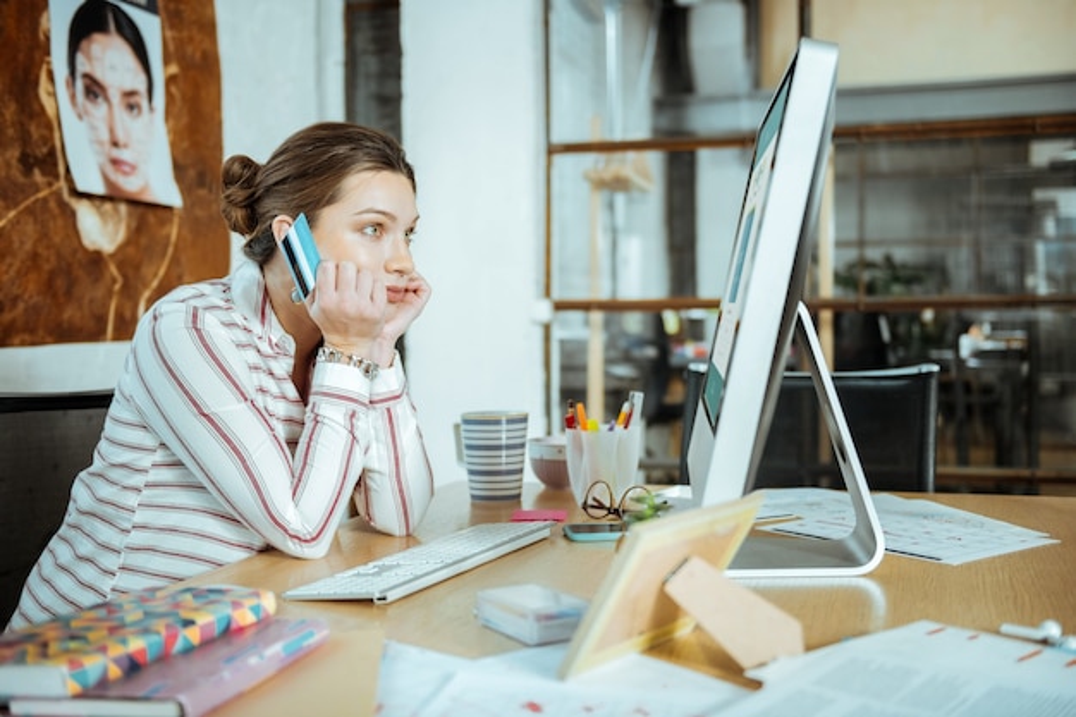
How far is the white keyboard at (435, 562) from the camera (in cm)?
103.2
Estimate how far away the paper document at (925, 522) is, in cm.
125.1
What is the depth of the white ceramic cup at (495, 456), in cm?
150.0
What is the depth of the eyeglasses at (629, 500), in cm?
136.0
